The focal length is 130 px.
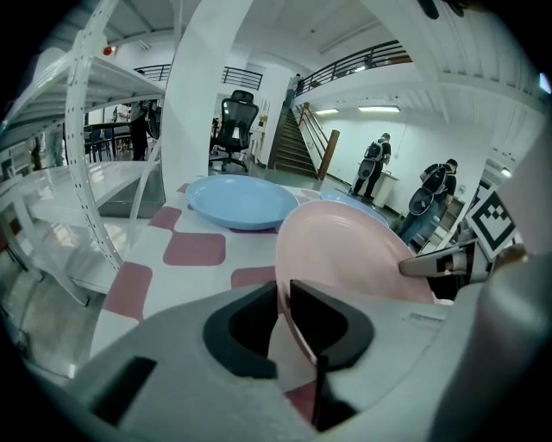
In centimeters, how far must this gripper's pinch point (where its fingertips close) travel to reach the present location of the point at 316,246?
5.6

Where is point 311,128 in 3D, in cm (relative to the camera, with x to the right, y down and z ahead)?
(102.7, -285.6, 363.1)

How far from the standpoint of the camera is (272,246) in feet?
0.679

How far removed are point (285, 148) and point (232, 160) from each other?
1740mm

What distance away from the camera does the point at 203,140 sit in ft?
2.094

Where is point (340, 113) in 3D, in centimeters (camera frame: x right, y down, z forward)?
(216.3, -371.4, 366.9)

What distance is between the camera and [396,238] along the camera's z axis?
15.4 cm

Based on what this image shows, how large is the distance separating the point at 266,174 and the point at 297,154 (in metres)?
1.523

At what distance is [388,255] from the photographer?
15.2 cm

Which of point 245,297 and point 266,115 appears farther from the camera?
point 266,115

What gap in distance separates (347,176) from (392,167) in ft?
4.777

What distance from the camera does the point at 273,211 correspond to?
11.86 inches

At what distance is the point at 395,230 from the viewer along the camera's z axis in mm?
2145

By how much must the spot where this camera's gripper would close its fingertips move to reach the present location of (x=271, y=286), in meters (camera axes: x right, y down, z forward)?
(-0.014, -0.005, -0.024)

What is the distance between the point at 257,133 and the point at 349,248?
3.109 m

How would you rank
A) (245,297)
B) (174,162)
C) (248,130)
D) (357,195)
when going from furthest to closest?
(357,195) → (248,130) → (174,162) → (245,297)

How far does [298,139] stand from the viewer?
11.934ft

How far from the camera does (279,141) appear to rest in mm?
2364

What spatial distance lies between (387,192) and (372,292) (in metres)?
3.186

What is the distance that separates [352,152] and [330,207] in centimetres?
447.3

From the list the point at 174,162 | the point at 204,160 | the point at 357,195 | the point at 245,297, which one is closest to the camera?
the point at 245,297

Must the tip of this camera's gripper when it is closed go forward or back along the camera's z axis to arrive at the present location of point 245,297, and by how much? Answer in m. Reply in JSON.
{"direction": "back", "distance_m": 0.034}

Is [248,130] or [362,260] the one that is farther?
[248,130]

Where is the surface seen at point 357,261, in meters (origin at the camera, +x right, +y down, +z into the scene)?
(0.102, 0.058, 0.151)

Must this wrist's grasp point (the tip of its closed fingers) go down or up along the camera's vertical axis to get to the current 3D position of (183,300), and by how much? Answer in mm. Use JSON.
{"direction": "down", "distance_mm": 31}

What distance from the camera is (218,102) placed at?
3.918 meters

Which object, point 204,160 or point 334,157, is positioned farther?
point 334,157
